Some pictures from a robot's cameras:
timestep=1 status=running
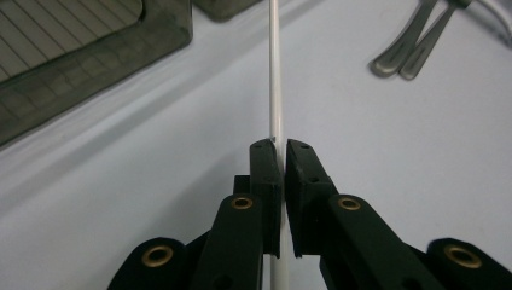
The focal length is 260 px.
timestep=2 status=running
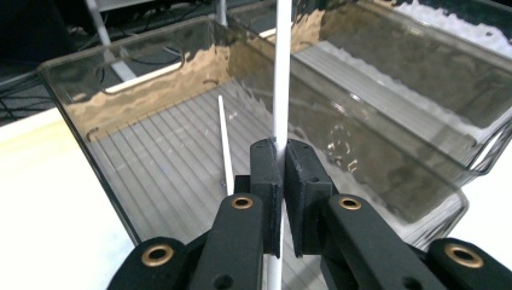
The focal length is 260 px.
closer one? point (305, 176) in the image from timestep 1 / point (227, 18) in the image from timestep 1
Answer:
point (305, 176) in the image from timestep 1
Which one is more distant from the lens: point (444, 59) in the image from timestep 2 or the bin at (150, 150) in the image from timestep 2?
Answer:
point (444, 59) in the image from timestep 2
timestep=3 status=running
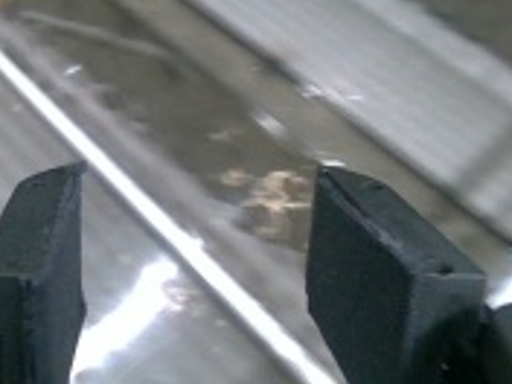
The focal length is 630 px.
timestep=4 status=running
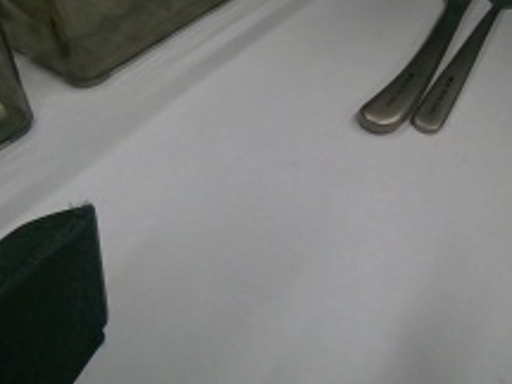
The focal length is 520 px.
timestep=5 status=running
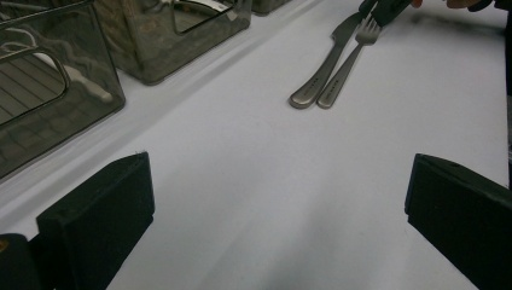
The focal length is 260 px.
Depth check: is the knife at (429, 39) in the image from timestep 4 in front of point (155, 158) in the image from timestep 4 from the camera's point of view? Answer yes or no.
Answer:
no
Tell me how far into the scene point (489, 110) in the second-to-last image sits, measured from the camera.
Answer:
9.0 in
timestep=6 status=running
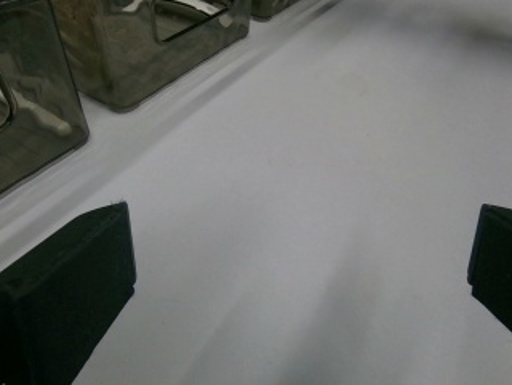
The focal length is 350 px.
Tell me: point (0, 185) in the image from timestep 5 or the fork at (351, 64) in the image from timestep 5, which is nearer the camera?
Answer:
point (0, 185) in the image from timestep 5
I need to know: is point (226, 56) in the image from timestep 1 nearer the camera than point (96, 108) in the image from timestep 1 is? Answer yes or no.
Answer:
no
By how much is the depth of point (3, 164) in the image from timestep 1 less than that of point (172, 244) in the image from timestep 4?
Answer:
1.9 in
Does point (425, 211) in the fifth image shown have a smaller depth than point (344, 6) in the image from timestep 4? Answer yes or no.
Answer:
yes
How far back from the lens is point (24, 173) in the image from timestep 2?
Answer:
8.9 in
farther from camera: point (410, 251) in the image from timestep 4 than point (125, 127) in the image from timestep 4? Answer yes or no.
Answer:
no
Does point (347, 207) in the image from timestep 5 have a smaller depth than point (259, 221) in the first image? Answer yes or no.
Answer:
no
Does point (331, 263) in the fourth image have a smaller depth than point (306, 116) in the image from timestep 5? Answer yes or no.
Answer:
yes
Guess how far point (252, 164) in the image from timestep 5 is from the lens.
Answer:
7.0 in
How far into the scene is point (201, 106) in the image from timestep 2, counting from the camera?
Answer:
11.3 in
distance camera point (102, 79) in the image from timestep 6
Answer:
8.0 in
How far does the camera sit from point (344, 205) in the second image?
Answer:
2.8 in
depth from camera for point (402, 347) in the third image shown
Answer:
3.1 in
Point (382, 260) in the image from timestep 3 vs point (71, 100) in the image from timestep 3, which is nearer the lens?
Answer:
point (382, 260) in the image from timestep 3
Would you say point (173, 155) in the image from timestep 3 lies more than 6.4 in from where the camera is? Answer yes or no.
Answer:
yes
